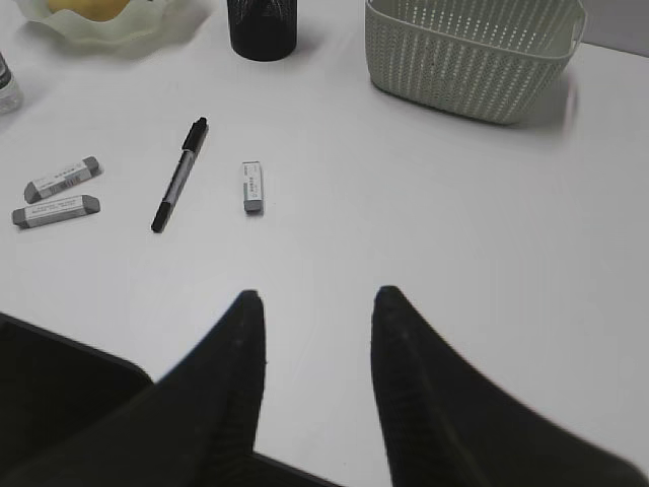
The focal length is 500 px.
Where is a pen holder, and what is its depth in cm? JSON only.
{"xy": [262, 24], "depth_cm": 53.0}
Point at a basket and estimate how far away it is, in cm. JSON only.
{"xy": [472, 52], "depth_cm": 44.2}
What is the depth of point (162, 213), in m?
0.41
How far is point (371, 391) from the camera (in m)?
0.33
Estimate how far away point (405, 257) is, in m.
0.40
